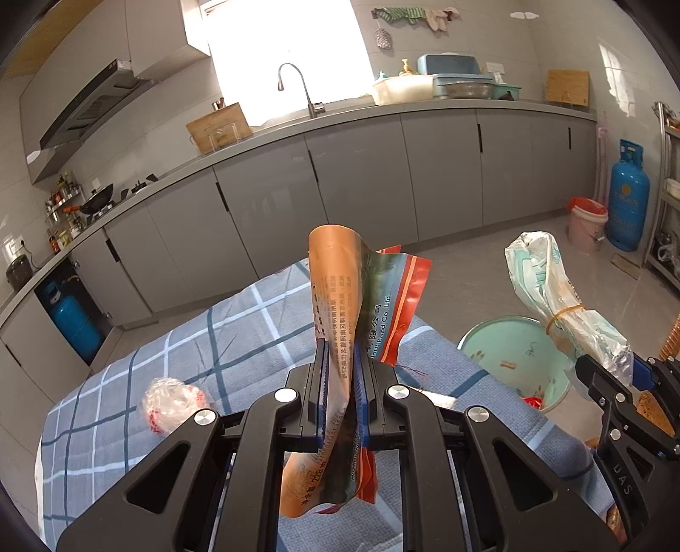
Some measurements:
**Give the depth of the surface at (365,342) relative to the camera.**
12cm

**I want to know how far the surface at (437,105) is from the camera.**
91cm

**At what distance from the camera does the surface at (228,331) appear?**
41cm

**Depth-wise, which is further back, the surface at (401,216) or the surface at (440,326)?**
the surface at (401,216)

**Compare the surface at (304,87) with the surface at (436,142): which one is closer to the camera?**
the surface at (436,142)

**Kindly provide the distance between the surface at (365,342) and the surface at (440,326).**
91cm

